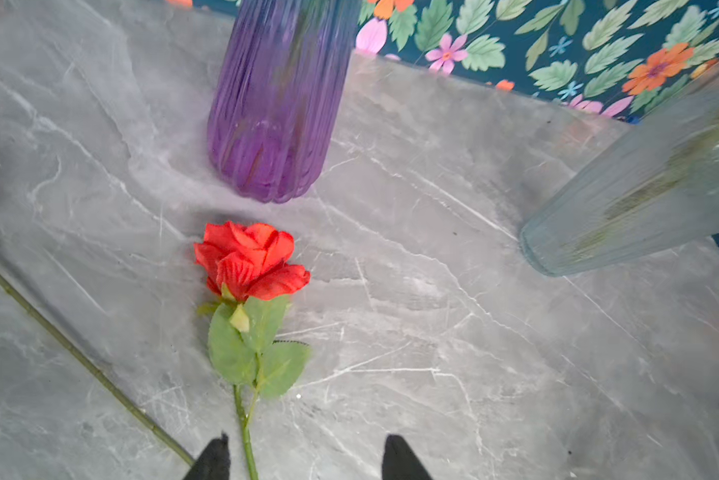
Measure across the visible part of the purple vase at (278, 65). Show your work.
True size ~ 8.0 cm
Edge pixels: (226, 52), (343, 83)
Size in the image = sqrt((343 - 226)**2 + (83 - 52)**2) = 121 px
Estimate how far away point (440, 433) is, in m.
0.278
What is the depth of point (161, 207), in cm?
28.3
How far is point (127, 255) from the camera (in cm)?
26.0
